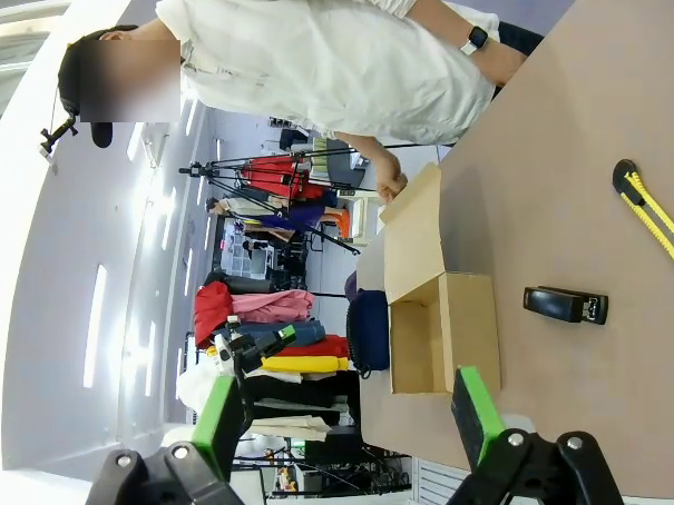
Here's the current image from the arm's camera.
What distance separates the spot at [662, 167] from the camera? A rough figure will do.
30 centimeters.
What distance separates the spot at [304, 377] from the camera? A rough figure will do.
210 centimeters.
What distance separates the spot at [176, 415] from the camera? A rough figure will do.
571 centimeters.
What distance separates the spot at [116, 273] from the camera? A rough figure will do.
367 centimeters.
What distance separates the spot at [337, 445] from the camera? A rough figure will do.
284 centimeters.
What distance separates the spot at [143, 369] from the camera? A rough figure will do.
468 centimeters.
